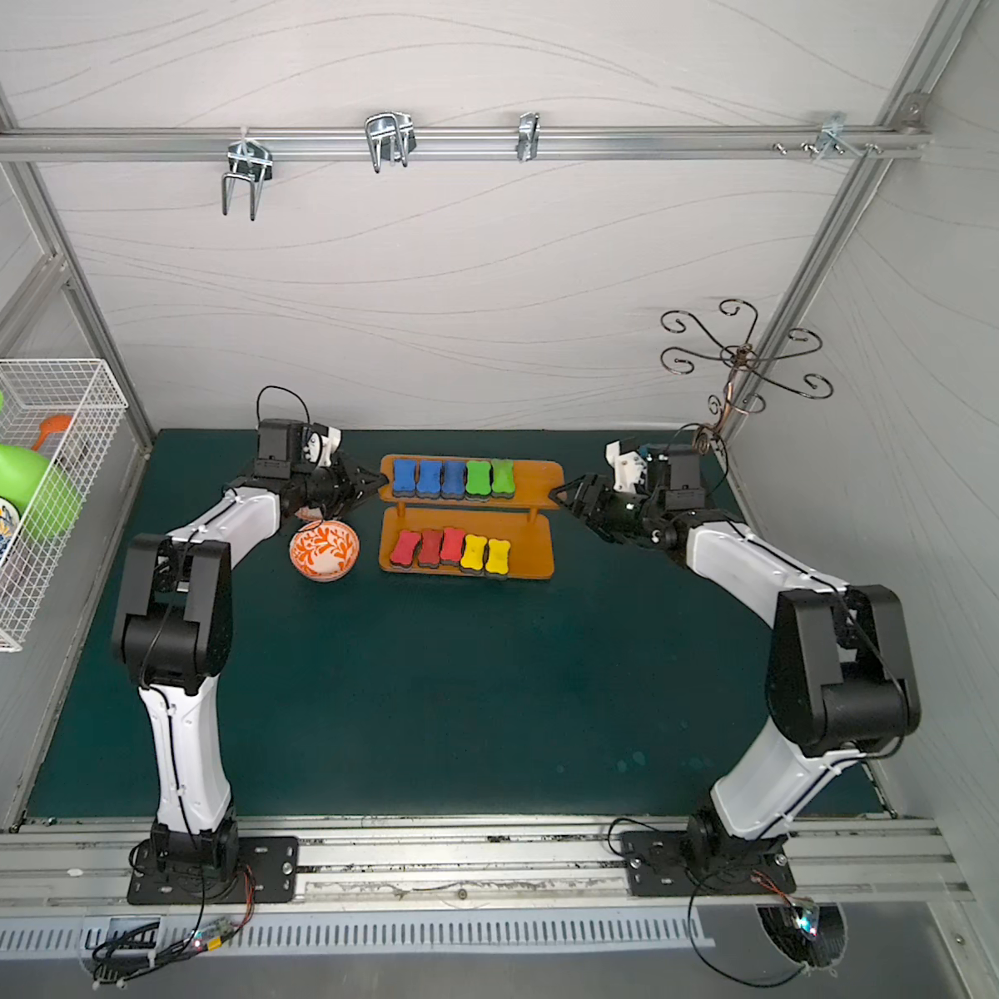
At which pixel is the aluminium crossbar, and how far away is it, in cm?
(817, 144), 79.3 cm
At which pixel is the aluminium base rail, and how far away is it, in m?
(343, 870), 0.767 m
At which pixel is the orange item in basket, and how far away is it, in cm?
(51, 424), 78.8 cm
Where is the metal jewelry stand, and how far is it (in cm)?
(743, 367), 89.4 cm
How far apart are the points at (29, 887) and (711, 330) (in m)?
1.190
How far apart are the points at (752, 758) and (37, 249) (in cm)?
114.8
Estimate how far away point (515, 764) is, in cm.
83.8
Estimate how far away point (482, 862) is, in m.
0.769
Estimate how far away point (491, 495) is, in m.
0.939
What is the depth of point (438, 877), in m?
0.753
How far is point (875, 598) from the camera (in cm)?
50.2
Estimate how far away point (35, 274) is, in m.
0.907
